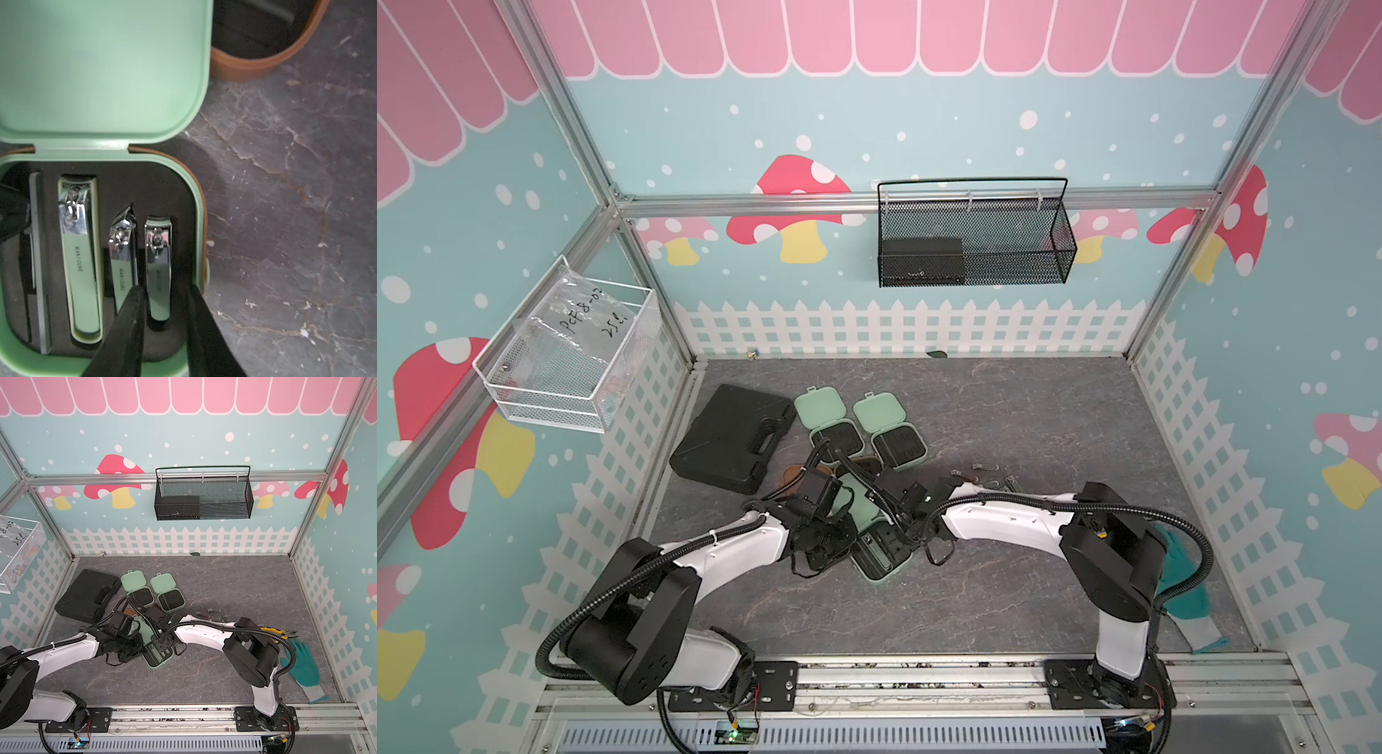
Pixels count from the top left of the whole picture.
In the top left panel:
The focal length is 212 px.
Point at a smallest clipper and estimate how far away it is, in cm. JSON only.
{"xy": [156, 248], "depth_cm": 10.2}
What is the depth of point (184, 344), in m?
0.114
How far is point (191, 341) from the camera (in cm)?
8.4
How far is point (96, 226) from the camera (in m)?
0.107
